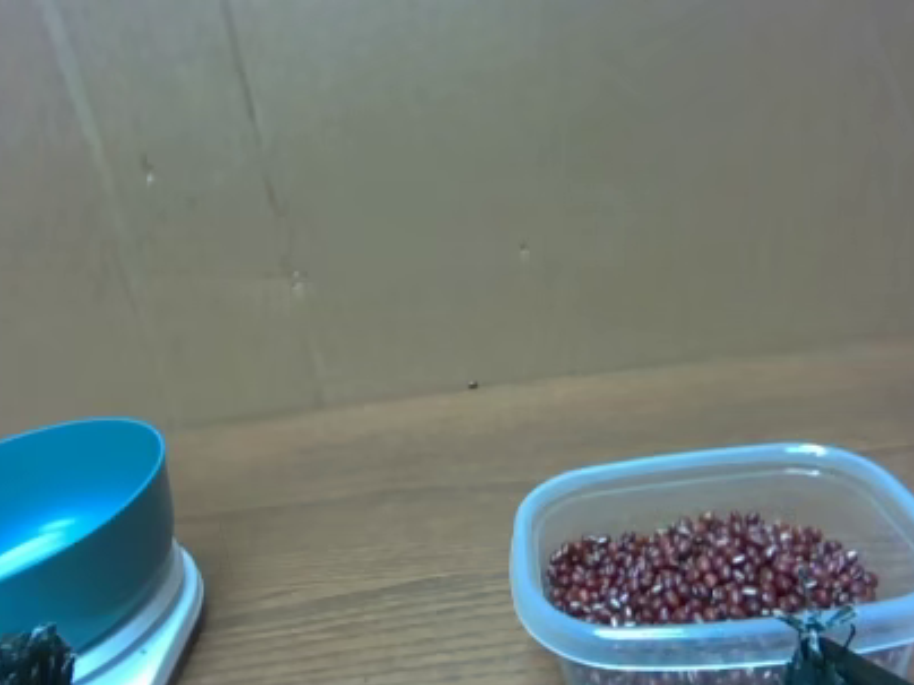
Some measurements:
Viewed in portrait after a clockwise quarter-turn, does the blue bowl at (12, 543) lie toward the bottom or top?
top
Measuring sideways from the blue bowl at (12, 543), which edge of the frame, right or left, could a ruler reach only in the longest distance?
right
